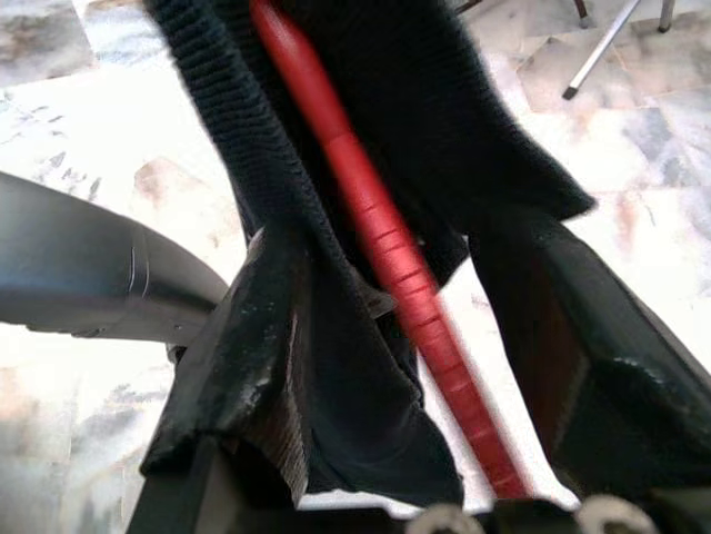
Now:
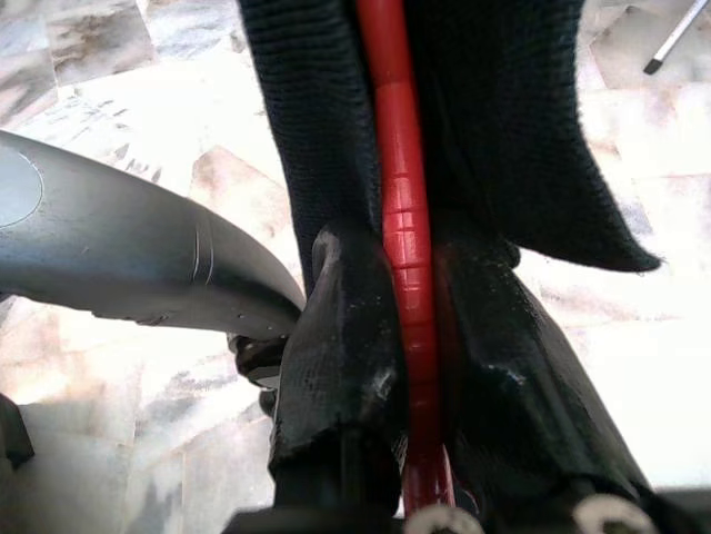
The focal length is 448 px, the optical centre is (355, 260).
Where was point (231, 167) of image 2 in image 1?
[174, 178]
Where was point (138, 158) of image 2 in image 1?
[75, 167]
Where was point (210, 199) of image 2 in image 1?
[153, 209]
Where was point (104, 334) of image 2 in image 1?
[41, 349]
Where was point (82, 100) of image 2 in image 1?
[13, 105]
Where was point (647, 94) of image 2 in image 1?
[565, 117]
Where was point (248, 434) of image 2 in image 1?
hidden
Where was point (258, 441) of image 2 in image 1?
hidden
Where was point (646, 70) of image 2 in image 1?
[564, 96]
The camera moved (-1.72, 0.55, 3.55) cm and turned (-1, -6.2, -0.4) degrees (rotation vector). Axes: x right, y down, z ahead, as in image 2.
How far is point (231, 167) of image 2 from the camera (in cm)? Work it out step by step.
In image 1: (174, 178)
Lens distortion: small
With the camera's turn undone = (174, 178) rotated by (1, 6.2, 0.4) degrees = (228, 172)
Shift in y = 172 - 167 = 5 px, too small to triangulate
Depth by eye ~ 106.3 cm
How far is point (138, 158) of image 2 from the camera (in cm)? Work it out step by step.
In image 1: (75, 167)
Lens distortion: small
With the camera's turn undone = (75, 167) rotated by (1, 6.2, 0.4) degrees = (138, 163)
Shift in y = 163 - 158 = 5 px, too small to triangulate
Depth by eye ~ 111.5 cm
